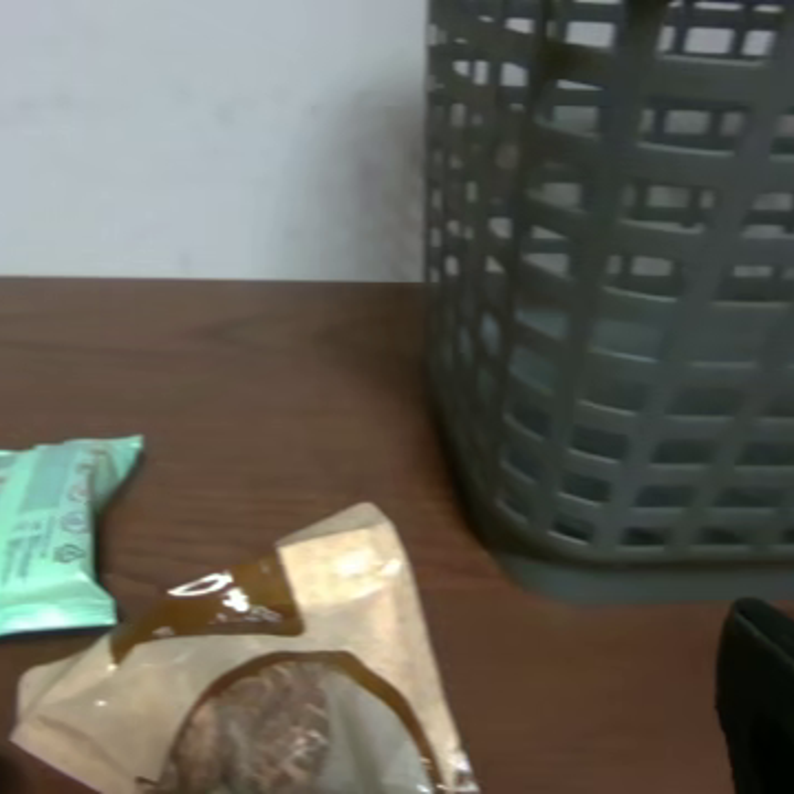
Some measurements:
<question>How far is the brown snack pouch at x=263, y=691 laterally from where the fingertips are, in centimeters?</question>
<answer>Left: 1.6cm.</answer>
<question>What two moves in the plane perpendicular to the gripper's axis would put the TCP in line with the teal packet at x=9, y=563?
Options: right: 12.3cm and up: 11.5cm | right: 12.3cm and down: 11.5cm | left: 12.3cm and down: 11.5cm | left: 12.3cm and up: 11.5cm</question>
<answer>left: 12.3cm and down: 11.5cm</answer>
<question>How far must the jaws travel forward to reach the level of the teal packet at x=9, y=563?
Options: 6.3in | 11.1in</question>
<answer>6.3in</answer>
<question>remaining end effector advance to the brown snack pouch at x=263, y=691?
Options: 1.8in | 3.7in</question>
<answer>3.7in</answer>
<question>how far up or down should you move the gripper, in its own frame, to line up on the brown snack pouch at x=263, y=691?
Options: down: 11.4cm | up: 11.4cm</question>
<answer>down: 11.4cm</answer>
